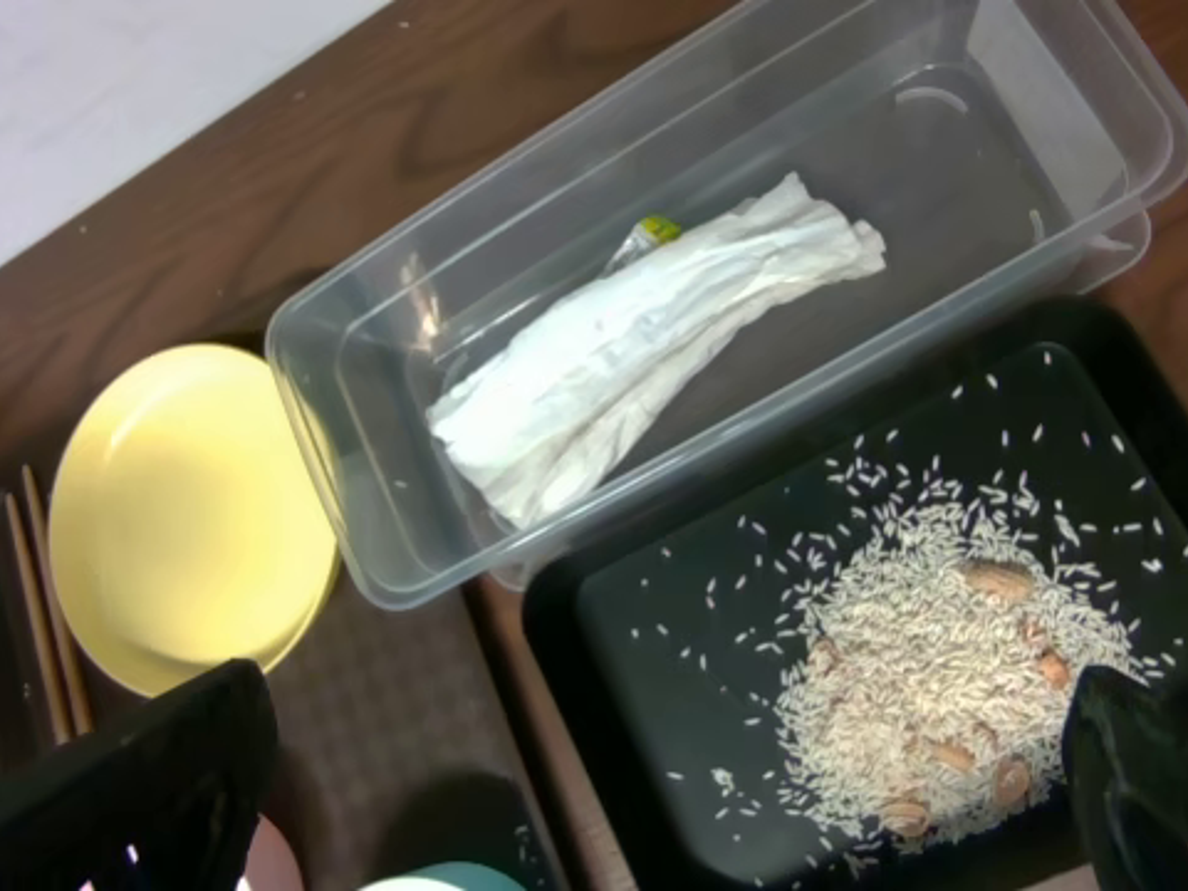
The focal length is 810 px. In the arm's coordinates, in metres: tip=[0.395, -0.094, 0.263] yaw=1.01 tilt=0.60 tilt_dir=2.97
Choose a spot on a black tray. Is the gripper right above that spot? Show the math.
Black tray: pixel (652, 709)
Where the gripper would land: (817, 596)
Error right in the picture ≈ -0.075 m
Error up in the picture ≈ -0.052 m
Picture right, in the arm's axes = (cos(yaw), sin(yaw)) = (cos(1.01), sin(1.01)) = (0.532, 0.847)
Picture up, in the arm's axes = (-sin(yaw), cos(yaw)) = (-0.847, 0.532)
Move = error right · picture right + error up · picture up = -0.075 · (0.532, 0.847) + (-0.052) · (-0.847, 0.532) = (0.004, -0.091) m
Target = tip + move = (0.395, -0.094) + (0.004, -0.091) = (0.399, -0.185) m
Length of the move = √(0.004² + (-0.091)²) = 0.091 m
Lined up (within 0.02 m)? 0.091 ≥ 0.02, so no
